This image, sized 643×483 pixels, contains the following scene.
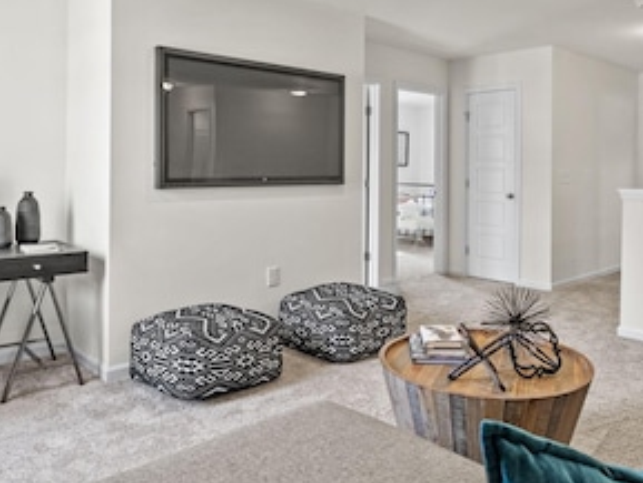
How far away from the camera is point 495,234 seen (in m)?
6.37

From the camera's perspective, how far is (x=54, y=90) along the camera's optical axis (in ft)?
12.9

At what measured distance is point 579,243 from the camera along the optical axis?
6401mm

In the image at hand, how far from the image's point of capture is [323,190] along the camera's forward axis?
180 inches

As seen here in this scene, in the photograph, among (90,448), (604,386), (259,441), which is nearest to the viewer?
(259,441)

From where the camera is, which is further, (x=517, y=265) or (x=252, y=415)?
(x=517, y=265)

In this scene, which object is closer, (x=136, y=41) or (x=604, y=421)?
(x=604, y=421)

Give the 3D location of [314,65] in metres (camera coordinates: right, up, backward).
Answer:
(-0.04, 1.29, -4.39)

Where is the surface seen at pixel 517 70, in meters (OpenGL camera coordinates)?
(2.00, 1.75, -5.98)

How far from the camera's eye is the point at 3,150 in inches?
150

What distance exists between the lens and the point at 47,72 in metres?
3.91

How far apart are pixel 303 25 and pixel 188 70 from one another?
39.8 inches

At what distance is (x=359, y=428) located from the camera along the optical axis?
1699 mm

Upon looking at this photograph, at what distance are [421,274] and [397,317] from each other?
2637 millimetres

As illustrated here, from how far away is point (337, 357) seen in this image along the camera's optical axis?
3811 mm

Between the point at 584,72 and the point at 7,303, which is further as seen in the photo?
the point at 584,72

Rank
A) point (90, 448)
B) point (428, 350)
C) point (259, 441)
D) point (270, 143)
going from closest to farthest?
point (259, 441)
point (428, 350)
point (90, 448)
point (270, 143)

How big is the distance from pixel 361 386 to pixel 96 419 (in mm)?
1320

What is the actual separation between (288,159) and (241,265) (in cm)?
80

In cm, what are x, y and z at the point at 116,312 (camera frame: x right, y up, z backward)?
(-113, -38, -364)

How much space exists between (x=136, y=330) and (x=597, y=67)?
5453mm

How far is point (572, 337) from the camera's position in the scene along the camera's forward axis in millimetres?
4273

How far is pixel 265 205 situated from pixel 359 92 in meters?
1.22
